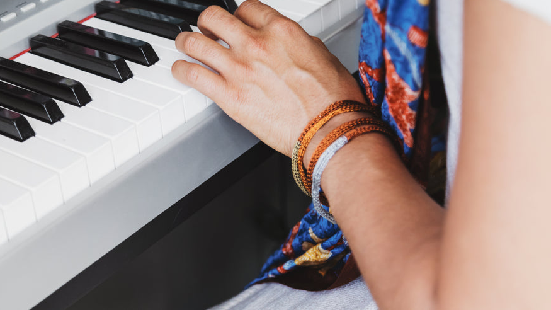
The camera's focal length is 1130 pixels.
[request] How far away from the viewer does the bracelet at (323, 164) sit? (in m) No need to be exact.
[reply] It's roughly 0.80 m from the lens.
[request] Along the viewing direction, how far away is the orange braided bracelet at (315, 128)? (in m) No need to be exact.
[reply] I'd say 0.82 m.
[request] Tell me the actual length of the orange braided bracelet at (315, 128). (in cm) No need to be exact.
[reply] Somewhere around 7 cm.
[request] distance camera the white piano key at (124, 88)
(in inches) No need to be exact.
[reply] The depth is 34 in.
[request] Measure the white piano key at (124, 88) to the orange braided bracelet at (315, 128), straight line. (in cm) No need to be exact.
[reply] Around 16 cm.
